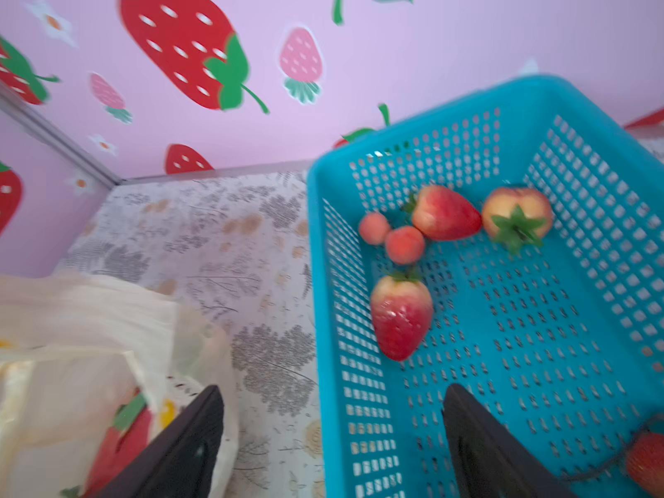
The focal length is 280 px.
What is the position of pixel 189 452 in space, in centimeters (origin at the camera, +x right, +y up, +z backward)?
(-3.8, -5.1, -7.5)

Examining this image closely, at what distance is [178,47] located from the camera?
0.409m

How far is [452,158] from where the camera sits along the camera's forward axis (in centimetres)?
32.2

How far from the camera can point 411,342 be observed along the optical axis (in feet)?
0.859

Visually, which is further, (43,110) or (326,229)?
(43,110)

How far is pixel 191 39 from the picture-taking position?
0.392 meters

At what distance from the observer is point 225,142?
546 mm

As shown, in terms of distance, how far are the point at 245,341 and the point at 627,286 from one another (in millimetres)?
382

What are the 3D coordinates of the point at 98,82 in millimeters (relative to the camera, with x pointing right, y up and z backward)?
(-422, 283, -501)

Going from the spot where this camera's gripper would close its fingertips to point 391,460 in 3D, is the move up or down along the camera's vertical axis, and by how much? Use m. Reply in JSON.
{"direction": "down", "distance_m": 0.108}

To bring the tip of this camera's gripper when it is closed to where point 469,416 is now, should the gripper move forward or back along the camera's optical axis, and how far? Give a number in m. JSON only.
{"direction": "back", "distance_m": 0.018}

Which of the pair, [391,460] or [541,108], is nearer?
[391,460]

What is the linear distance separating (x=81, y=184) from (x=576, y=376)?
3.266ft

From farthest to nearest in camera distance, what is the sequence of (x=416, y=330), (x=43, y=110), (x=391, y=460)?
(x=43, y=110)
(x=416, y=330)
(x=391, y=460)

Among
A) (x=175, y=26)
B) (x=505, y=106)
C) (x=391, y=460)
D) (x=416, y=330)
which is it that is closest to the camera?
(x=391, y=460)

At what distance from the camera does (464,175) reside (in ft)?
1.100

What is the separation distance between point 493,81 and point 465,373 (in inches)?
12.57

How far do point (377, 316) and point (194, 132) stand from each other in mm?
498

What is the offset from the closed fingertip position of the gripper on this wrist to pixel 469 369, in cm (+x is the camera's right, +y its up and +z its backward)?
(12.8, -5.6, -16.3)

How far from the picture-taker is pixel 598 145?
0.220 metres

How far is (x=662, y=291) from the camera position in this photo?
7.60 inches

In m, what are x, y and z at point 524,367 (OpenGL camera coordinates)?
(0.169, -0.097, -0.244)

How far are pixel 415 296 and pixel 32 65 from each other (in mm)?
757

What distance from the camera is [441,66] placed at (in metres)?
0.337

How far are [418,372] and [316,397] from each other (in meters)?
0.109

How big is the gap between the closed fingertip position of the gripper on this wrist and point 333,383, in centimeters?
10.7

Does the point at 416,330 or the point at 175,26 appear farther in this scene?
the point at 175,26
